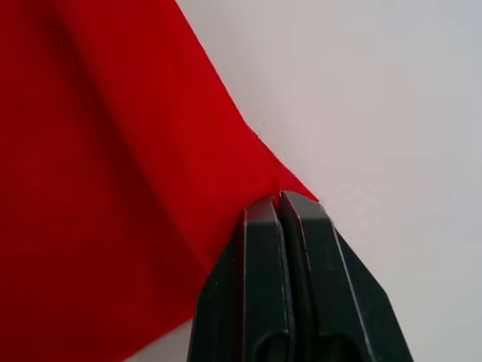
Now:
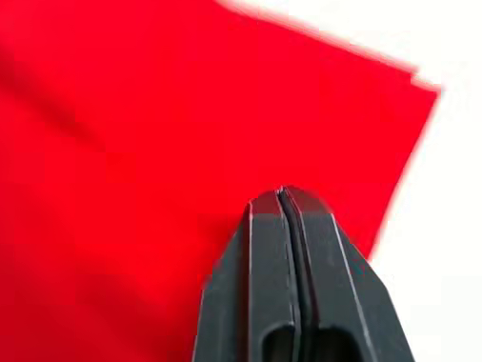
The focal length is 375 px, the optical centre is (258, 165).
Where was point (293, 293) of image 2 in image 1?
on the gripper
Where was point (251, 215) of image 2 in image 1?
on the gripper
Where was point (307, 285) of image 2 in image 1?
on the gripper
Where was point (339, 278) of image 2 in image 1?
on the gripper
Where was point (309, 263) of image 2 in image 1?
on the gripper
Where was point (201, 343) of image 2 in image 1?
on the gripper
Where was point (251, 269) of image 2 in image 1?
on the gripper
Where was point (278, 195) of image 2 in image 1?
on the gripper
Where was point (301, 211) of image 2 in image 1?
on the gripper
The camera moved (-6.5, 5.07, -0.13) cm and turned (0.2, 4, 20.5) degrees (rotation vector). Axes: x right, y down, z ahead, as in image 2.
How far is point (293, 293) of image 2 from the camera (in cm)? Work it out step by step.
Match in image 1: it moves with the camera, so can't triangulate
Depth by eye: about 5.9 cm
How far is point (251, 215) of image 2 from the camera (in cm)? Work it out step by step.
Match in image 1: it moves with the camera, so can't triangulate
Depth by eye: about 7.1 cm
